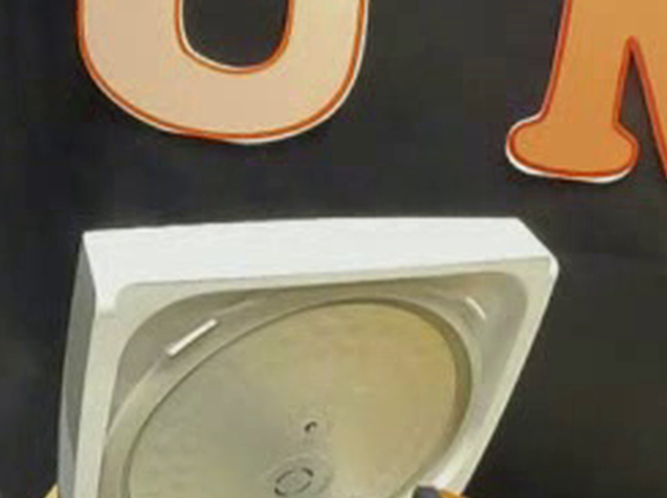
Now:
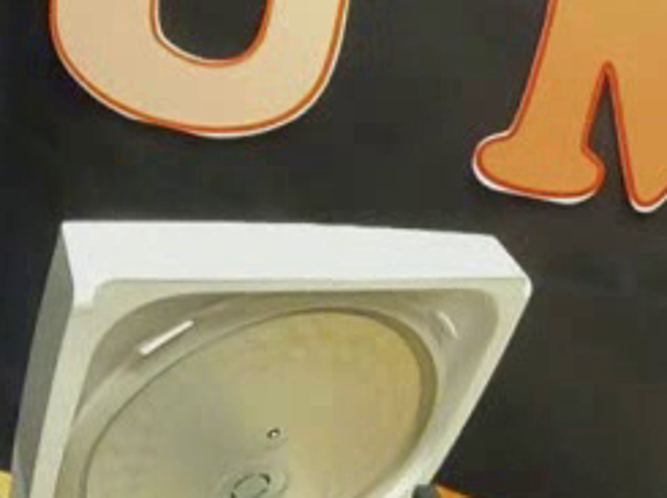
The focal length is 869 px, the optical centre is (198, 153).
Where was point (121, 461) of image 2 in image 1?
[161, 462]
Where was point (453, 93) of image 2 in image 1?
[481, 81]
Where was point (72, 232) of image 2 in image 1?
[92, 241]
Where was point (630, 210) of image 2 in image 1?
out of view
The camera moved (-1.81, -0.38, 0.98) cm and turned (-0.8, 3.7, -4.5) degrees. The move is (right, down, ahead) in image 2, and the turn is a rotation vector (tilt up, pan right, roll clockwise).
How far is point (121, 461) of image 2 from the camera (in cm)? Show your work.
Same point in image 1: (161, 462)
Lens distortion: too large to triangulate
Estimated depth ≈ 34.8 cm
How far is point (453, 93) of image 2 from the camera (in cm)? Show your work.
Same point in image 1: (481, 81)
Lens distortion: too large to triangulate
Estimated depth ≈ 73.6 cm
